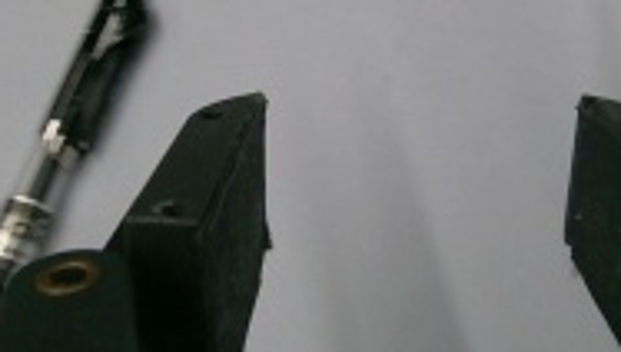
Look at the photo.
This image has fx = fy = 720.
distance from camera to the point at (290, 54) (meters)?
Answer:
0.202 m.
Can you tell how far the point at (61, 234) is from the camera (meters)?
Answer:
0.191 m.
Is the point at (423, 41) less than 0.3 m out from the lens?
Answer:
Yes.
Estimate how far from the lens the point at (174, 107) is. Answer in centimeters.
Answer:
20.0 cm.
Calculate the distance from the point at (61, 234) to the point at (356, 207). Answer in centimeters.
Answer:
7.6 cm.
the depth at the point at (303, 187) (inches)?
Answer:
7.4 in.
